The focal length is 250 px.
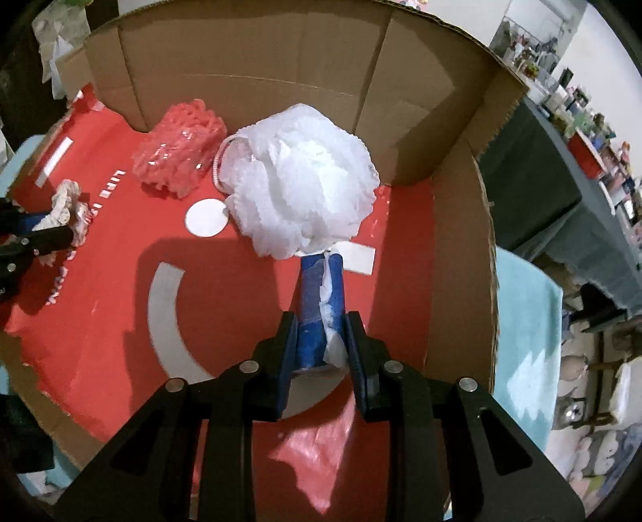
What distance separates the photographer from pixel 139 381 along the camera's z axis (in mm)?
104

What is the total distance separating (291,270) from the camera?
152 millimetres

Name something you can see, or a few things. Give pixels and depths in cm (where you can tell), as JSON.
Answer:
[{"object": "white mesh bath puff", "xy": [305, 181]}, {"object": "box walls", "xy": [257, 80], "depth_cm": 13.3}]

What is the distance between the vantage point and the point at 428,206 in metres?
0.158

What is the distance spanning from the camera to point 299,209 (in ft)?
0.388

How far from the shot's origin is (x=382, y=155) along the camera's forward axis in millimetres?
166

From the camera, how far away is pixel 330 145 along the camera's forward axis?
0.113 m

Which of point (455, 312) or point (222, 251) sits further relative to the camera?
point (222, 251)

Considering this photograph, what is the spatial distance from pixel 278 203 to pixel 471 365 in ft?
0.369

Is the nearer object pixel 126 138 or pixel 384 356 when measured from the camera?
pixel 384 356

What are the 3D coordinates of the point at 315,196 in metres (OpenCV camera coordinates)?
(-0.002, -0.028, 0.115)

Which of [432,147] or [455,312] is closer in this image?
[455,312]

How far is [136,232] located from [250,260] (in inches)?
3.63

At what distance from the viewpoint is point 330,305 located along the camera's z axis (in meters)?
0.119

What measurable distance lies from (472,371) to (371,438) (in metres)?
0.073

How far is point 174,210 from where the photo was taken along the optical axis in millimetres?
155

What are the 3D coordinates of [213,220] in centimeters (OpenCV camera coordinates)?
(-7.2, -2.4, 15.7)

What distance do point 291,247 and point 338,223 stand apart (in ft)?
0.094
